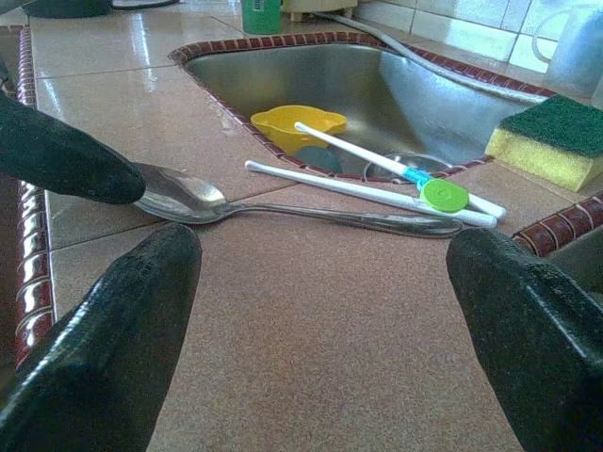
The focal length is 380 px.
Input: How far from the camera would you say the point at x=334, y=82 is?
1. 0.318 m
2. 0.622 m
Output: 2. 0.622 m
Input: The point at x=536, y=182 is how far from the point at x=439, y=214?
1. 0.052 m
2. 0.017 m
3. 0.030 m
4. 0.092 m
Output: 4. 0.092 m
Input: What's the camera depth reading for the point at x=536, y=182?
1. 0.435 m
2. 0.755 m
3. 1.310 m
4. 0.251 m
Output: 4. 0.251 m
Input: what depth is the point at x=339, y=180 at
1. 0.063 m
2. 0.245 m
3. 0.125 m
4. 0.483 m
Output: 2. 0.245 m
